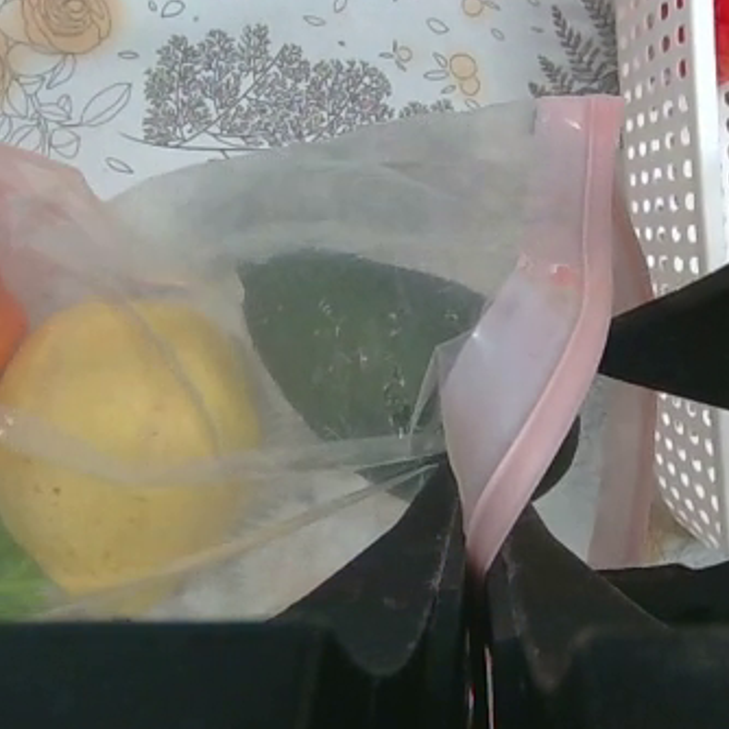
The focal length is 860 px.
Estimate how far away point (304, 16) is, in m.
0.31
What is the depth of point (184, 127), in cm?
29.8
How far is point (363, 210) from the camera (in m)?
0.32
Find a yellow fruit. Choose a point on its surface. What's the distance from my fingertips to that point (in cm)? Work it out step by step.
Where the fingertips would meet: pixel (477, 480), depth ≈ 14.9 cm
Yellow fruit: pixel (145, 380), depth ≈ 27.6 cm
Forward = object depth - fingertip depth = 27.6 - 14.9 = 12.7 cm
Right of the fingertips ≈ -10.8 cm
Down from the fingertips ≈ -1.7 cm
Straight-line distance = sqrt(forward^2 + right^2 + down^2) = sqrt(12.7^2 + (-10.8)^2 + (-1.7)^2) = 16.8 cm
